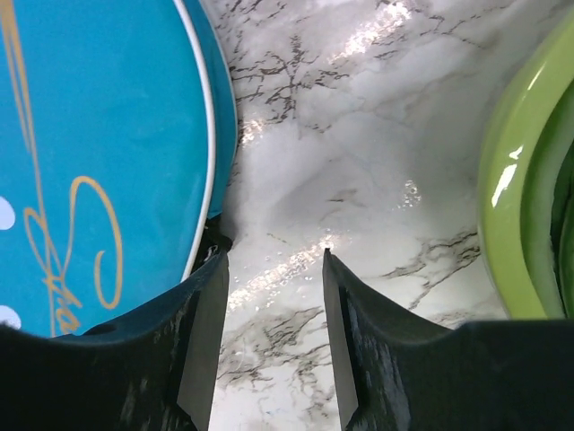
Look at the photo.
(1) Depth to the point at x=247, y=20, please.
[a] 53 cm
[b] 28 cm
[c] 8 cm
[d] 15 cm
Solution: d
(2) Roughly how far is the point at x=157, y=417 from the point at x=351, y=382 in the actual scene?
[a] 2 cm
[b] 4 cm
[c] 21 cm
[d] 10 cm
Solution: b
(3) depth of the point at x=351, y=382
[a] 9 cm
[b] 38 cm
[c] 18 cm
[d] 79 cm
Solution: a
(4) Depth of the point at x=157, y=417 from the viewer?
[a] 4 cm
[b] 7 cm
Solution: b
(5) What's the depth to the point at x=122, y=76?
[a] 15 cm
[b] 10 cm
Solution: a
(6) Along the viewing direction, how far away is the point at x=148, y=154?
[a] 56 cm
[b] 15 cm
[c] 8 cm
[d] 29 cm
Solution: b
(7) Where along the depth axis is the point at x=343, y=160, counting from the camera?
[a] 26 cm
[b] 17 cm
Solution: b
